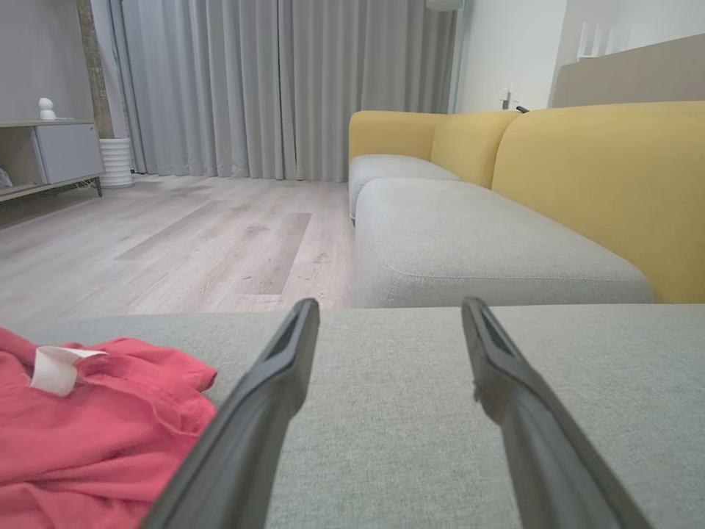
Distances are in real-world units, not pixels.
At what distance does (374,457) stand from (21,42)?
328.5 cm

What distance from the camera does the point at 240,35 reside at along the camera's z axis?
10.577ft

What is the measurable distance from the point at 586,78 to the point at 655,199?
1.016 m

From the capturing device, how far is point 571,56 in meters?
1.579

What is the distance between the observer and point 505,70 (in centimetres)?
214.9

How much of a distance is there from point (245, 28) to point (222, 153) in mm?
1084

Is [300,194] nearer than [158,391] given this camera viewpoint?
No

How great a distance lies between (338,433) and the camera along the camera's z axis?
0.767 ft

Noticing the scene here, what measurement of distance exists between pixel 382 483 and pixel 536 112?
1.523m

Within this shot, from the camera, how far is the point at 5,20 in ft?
7.218

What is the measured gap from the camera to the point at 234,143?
11.583 ft

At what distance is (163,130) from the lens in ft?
11.384

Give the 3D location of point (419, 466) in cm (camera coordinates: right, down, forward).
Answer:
(4.1, 12.3, 20.9)

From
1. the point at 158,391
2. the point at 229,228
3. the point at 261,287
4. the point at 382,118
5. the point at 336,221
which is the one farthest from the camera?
the point at 382,118

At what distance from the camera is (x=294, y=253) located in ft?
5.446

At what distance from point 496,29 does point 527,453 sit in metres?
2.894

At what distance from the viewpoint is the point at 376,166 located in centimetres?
205.4

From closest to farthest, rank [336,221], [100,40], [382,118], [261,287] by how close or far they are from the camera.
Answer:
[261,287] → [336,221] → [382,118] → [100,40]

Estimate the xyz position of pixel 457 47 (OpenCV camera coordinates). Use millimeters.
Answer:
(928, -1923, 3149)

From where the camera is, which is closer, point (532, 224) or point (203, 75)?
point (532, 224)

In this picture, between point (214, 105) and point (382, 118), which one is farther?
point (214, 105)

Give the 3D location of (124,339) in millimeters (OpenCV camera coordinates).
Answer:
(-185, 62, 306)

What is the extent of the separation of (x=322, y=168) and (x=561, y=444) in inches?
146.26
